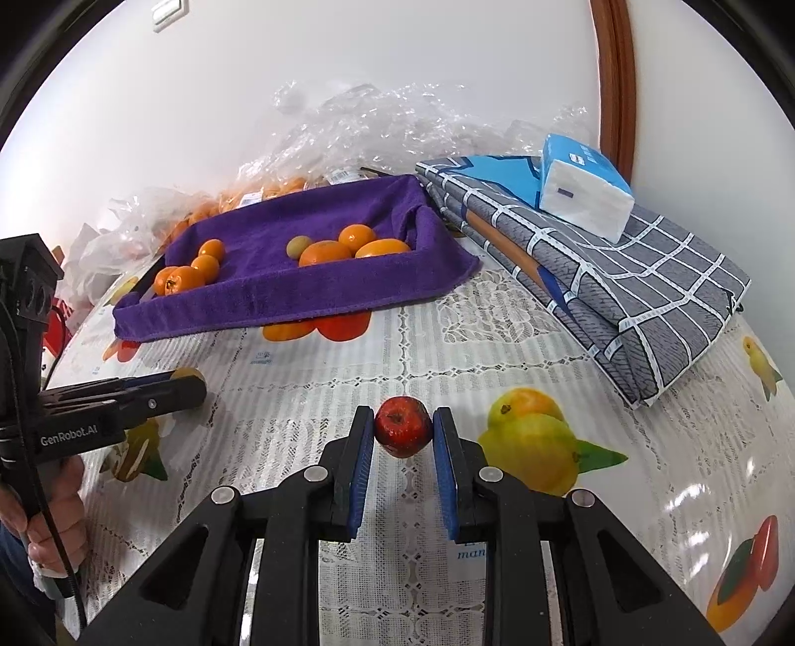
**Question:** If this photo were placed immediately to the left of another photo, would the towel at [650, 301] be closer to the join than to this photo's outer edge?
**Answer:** Yes.

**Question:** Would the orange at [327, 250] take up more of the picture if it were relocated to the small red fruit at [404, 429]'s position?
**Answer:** Yes.

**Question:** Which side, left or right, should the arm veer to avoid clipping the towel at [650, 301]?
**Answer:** Left.

